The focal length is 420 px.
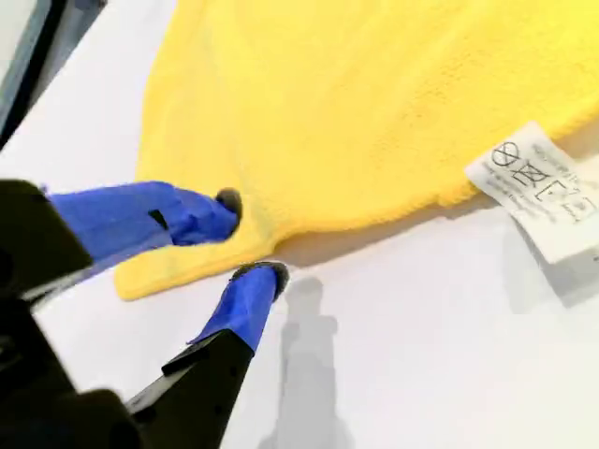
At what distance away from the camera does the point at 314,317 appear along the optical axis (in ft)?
0.56

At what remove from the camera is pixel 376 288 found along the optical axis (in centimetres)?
15.7

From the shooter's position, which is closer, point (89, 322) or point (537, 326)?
point (537, 326)

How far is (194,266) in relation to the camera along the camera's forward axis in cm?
21.3

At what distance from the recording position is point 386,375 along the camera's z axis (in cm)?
14.8

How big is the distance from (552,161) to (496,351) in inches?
2.25

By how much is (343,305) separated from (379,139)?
0.06 metres

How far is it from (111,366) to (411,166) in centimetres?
20.4

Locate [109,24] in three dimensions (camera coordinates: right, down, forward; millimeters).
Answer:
(-177, -182, 387)

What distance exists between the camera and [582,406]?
0.361 ft

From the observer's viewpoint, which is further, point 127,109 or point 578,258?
point 127,109

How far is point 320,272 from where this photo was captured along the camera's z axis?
0.17m

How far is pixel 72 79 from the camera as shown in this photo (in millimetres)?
411

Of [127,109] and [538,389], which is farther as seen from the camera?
[127,109]

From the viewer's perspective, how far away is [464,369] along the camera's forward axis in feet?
0.43

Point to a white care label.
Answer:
(544, 187)

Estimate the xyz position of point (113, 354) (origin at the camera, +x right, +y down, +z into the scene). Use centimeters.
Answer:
(-11.0, 7.6, 24.7)

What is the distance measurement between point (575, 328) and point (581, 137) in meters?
0.06
